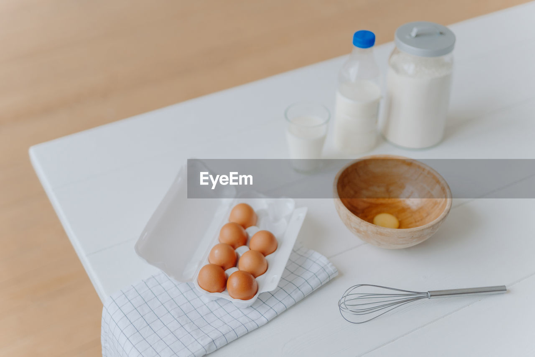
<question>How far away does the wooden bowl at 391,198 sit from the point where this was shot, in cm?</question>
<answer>127.4 cm</answer>
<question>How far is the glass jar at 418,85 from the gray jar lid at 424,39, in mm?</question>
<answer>72 mm</answer>
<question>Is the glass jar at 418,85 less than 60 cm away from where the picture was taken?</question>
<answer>no</answer>
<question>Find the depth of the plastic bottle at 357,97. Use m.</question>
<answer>1.334 m</answer>
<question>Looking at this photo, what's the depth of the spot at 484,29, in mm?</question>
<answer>1681 mm</answer>
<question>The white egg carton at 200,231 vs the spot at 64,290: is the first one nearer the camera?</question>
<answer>yes</answer>
